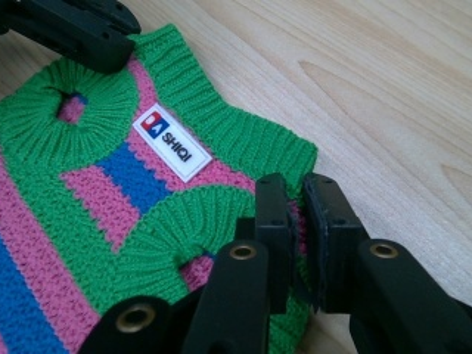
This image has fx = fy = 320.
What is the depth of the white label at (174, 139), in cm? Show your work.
Real span ~ 1.3 cm
Endpoints: (158, 155), (185, 130)
Span in the image = sqrt((185 - 158)**2 + (155 - 130)**2) = 37 px
Depth = focal length * real span / span in the image = 320 * 1.3 / 37 = 11.2 cm
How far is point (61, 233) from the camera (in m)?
0.100
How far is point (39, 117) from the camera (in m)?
0.133
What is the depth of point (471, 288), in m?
0.101
